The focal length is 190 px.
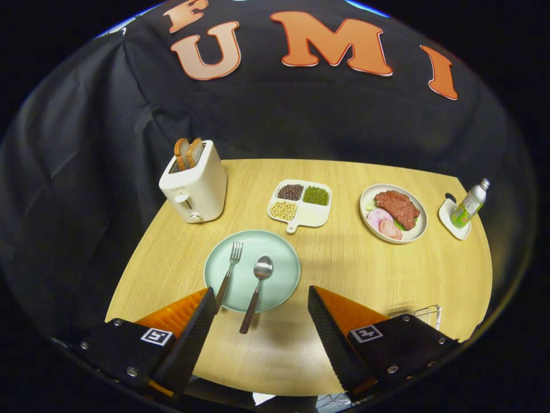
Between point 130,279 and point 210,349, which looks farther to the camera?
point 130,279

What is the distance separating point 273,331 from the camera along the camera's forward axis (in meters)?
0.282

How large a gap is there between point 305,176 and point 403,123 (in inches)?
18.09

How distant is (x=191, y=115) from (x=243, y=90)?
0.308m

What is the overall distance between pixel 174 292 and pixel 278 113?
0.743 metres

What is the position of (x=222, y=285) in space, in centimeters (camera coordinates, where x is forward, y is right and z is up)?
(34.2, -10.7, -18.6)

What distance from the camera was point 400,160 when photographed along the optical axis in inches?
25.32

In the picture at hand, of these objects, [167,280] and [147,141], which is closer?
[167,280]

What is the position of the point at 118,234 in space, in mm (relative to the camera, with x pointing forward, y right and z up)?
(679, -771, -152)

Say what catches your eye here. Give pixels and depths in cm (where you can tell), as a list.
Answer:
- spoon (256, 289): 33.4 cm
- green plate (279, 258): 39.1 cm
- wire holder (425, 313)
- desk (348, 269): 36.0 cm
- fork (232, 261): 39.3 cm

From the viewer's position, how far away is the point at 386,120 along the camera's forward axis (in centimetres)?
52.6

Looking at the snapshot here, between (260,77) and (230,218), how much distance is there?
568mm

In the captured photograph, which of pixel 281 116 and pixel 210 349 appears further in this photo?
pixel 281 116

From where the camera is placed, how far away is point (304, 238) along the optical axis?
43.4 cm

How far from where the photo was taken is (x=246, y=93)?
0.581 meters

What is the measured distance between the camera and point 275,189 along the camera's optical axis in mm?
546

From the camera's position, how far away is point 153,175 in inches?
31.41

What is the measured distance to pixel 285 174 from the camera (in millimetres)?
629
